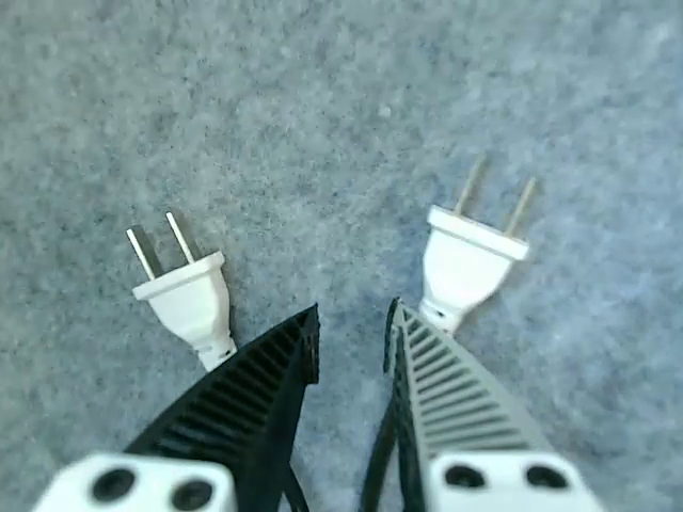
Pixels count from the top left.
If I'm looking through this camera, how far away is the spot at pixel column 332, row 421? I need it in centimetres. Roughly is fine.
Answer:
14 centimetres.
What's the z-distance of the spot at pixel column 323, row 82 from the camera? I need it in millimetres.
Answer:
118 millimetres.
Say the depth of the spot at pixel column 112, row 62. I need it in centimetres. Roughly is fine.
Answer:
13 centimetres.
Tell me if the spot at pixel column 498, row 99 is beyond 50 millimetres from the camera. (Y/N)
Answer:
Y.
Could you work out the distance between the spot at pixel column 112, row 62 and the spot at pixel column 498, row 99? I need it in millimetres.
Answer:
100 millimetres.
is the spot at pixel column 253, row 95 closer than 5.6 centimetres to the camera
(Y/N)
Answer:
N.
